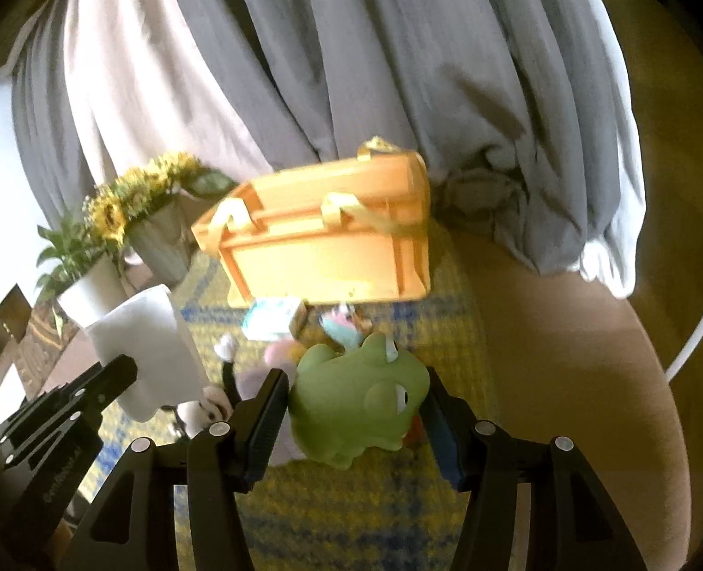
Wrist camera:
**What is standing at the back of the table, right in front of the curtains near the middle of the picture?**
An orange toy chest

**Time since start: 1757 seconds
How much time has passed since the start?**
1757 seconds have passed since the start.

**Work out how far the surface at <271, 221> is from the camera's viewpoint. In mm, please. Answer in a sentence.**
Seen from the camera, the surface at <271, 221> lies at a depth of 309 mm.

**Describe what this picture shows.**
Black robot gripper fingers hold a green toy above a table with a plaid cloth, an orange chest, small toys and potted plants, with grey curtains behind.

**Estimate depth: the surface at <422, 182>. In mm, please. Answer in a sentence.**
Seen from the camera, the surface at <422, 182> lies at a depth of 286 mm.

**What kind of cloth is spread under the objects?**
A yellow and blue plaid cloth

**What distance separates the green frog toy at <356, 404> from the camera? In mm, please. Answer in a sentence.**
The green frog toy at <356, 404> has a depth from the camera of 91 mm.

